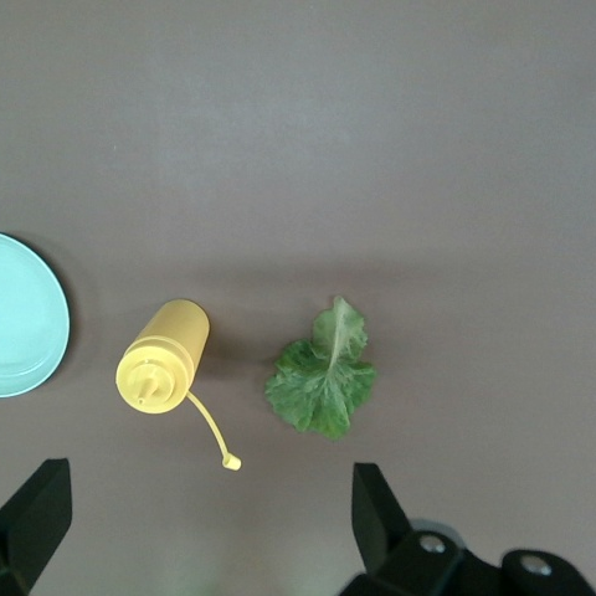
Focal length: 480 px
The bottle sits 23.6 cm from the gripper's fingertips.
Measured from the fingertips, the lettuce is 40.3 cm away.
